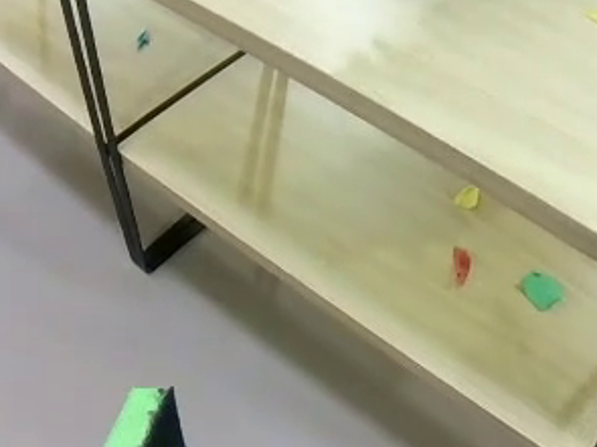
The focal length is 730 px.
The distance between the camera and the shelves at pixel x=529, y=67 comes out to 33.0 cm.
Of the spot at pixel x=434, y=207 and the spot at pixel x=523, y=112, the one farther from the camera is the spot at pixel x=434, y=207.
Looking at the spot at pixel x=338, y=209 and the spot at pixel x=521, y=393, what sits nearer the lens is the spot at pixel x=521, y=393.
